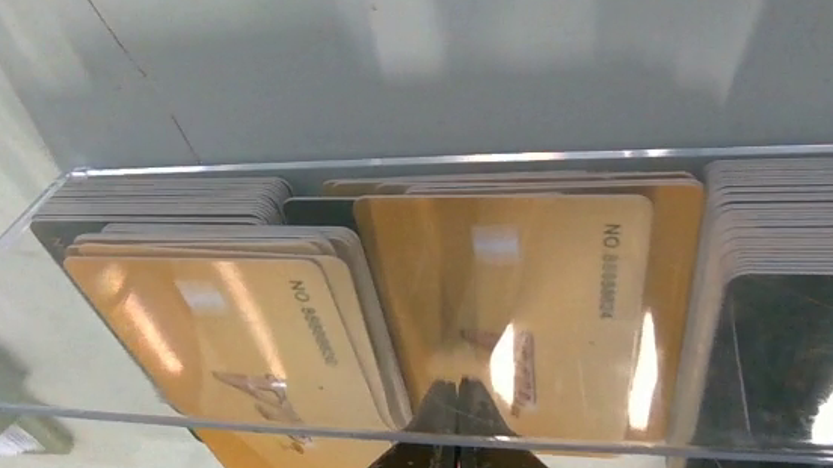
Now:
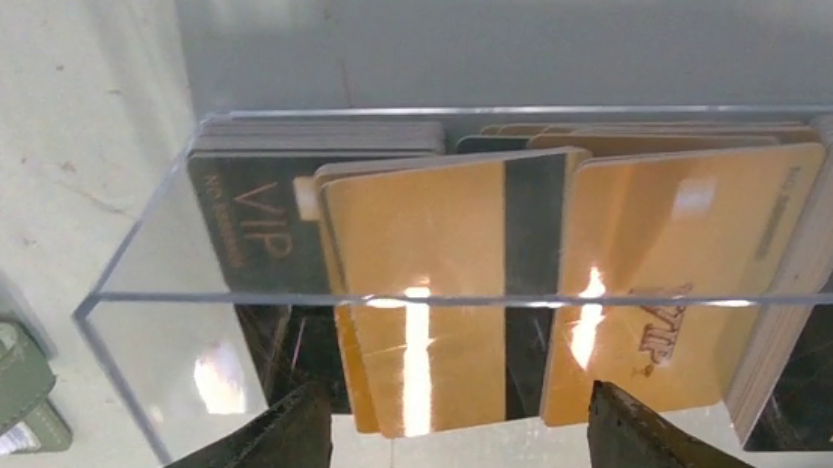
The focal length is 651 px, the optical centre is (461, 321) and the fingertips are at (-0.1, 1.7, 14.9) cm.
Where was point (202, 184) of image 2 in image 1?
[52, 246]
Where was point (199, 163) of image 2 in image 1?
[41, 227]
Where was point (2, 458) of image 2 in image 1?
[13, 456]
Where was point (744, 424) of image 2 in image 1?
out of view
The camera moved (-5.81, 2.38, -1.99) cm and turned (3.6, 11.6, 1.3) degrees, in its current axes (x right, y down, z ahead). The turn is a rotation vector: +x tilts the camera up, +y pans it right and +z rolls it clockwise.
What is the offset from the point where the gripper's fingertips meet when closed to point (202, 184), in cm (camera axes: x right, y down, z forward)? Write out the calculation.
Same point in image 1: (52, 246)
Lens distortion: small
Corrected for the turn = (52, 246) rotated by (-3.6, -11.6, -1.3) degrees = (-160, 291)
Disparity in x = -160 − 202 = -362 px
Pixels from centre = -160 − 461 = -621 px
Depth = (focal length × move right − pixels from centre × move ahead) / disparity = (651 × (-5.81) − (-621) × (-1.99)) / (-362) = (-3782.31 − 1235.79) / (-362) = -5018.1 / (-362) = 13.9 cm
Right of the camera = (x − centre x) × depth / focal length = (202 − 461) × 13.9 / 651 = -5.5 cm
Down from the camera = (y − centre y) × depth / focal length = (184 − 321) × 13.9 / 651 = -2.9 cm
From the fingertips = (right, down, depth) − fingertips = (-5.5, -2.9, 13.9) − (-0.1, 1.7, 14.9) = (-5.4, -4.6, -1.0) cm
Between the fingers? no
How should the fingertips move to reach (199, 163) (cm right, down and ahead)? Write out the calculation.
Same point in image 1: (41, 227)
Lens distortion: small
Corrected for the turn = (41, 227) rotated by (-3.6, -11.6, -1.3) degrees = (-175, 269)
Disparity in x = -175 − 199 = -374 px
Pixels from centre = -175 − 461 = -636 px
Depth = (focal length × move right − pixels from centre × move ahead) / disparity = (651 × (-5.81) − (-636) × (-1.99)) / (-374) = (-3782.31 − 1265.64) / (-374) = -5047.95 / (-374) = 13.5 cm
Right of the camera = (x − centre x) × depth / focal length = (199 − 461) × 13.5 / 651 = -5.4 cm
Down from the camera = (y − centre y) × depth / focal length = (163 − 321) × 13.5 / 651 = -3.3 cm
From the fingertips = (right, down, depth) − fingertips = (-5.4, -3.3, 13.5) − (-0.1, 1.7, 14.9) = (-5.3, -5.0, -1.4) cm
Between the fingers? no
